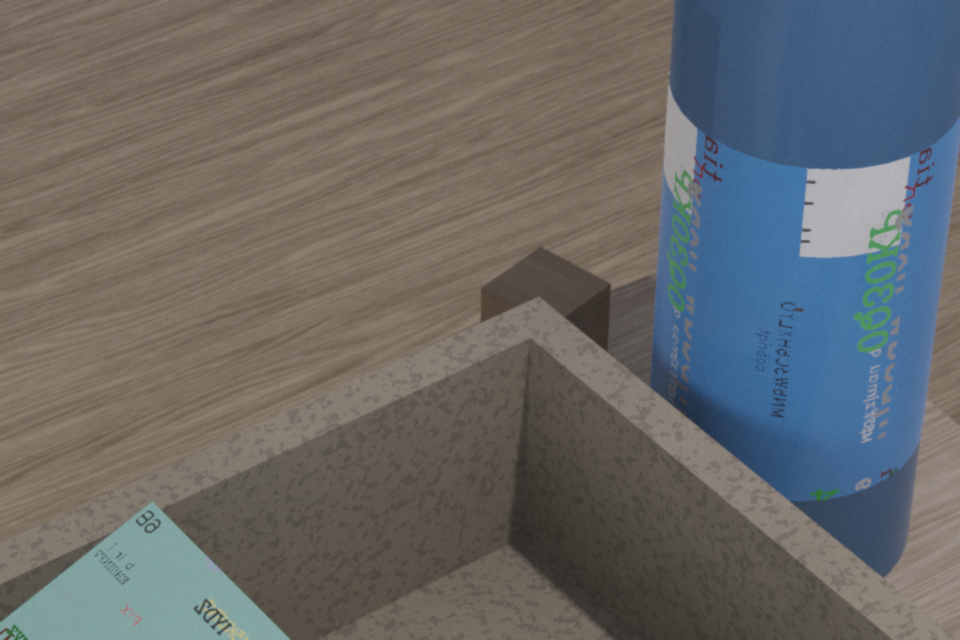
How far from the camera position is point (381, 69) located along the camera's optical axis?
2.297m

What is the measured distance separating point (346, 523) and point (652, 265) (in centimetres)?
127.0

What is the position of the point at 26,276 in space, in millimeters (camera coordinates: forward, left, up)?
(2105, 293, 28)

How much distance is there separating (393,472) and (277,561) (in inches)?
1.55

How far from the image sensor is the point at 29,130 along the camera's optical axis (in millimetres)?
2233

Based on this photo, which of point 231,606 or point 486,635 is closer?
point 231,606

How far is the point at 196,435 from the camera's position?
1984 millimetres

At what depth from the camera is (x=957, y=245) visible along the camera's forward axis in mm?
2146

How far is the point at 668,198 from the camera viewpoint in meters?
0.849

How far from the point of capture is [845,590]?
798mm

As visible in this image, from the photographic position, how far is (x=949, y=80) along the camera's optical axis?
0.808m

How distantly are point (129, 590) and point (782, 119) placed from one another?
0.196 metres

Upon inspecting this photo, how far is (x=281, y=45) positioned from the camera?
2.319m

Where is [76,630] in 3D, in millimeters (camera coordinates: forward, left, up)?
(769, 95, -73)

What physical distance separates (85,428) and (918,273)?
1201mm

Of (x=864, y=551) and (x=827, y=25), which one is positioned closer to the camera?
(x=827, y=25)

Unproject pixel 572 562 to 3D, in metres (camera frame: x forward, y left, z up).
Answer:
(0.901, -0.026, -0.067)

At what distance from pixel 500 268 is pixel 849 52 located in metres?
1.336

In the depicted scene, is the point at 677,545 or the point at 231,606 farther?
the point at 677,545

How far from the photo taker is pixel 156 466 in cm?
196.1

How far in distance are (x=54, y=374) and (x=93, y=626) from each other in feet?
4.173
